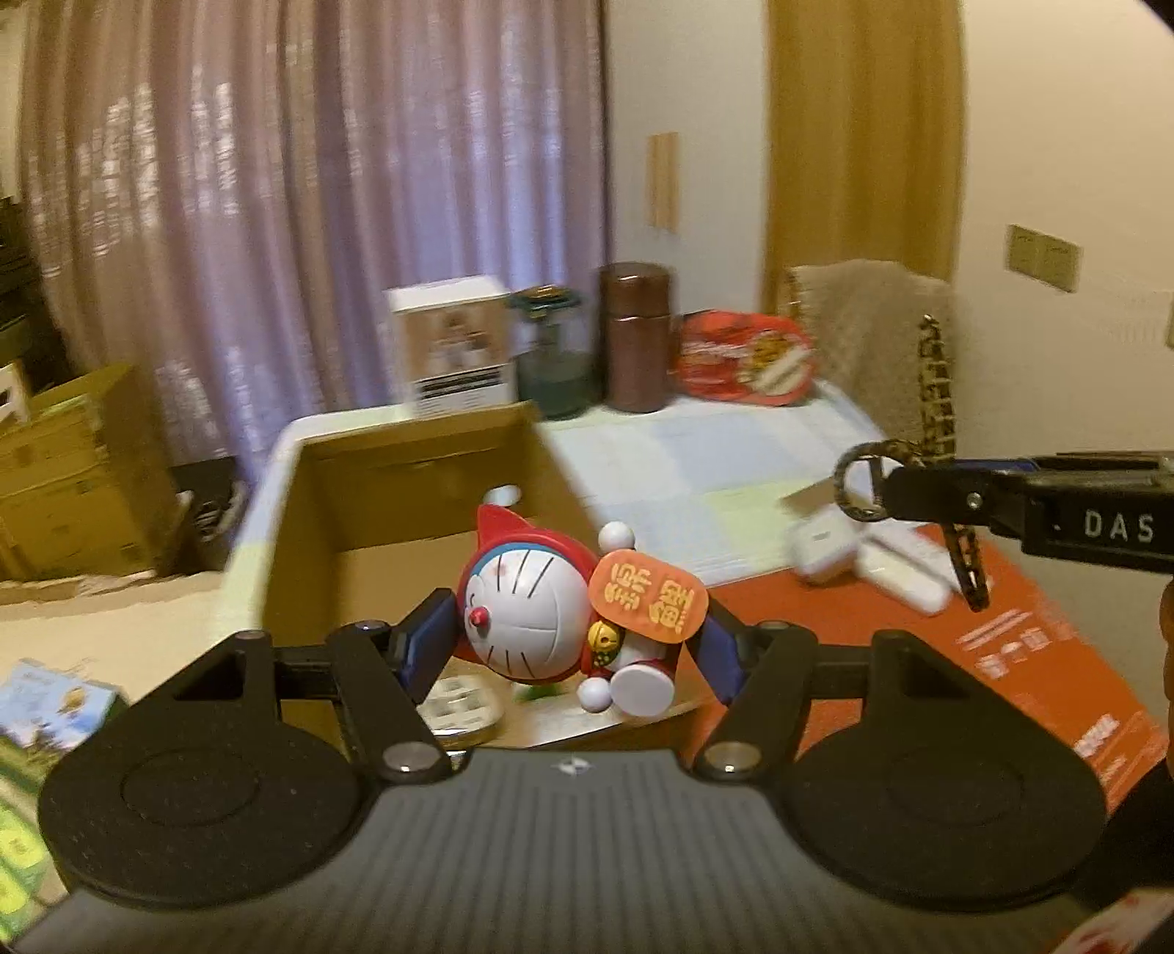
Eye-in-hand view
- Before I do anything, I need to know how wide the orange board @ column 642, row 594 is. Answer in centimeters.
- Approximately 1.8cm.
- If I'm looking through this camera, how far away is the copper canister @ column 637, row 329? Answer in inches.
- That's 27.3in.
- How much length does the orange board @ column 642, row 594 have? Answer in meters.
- My estimate is 0.030m.
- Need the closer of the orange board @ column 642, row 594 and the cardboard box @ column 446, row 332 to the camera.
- It looks like the orange board is nearer.
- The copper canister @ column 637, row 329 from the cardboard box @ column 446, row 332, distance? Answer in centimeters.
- Best guess: 24.6cm.
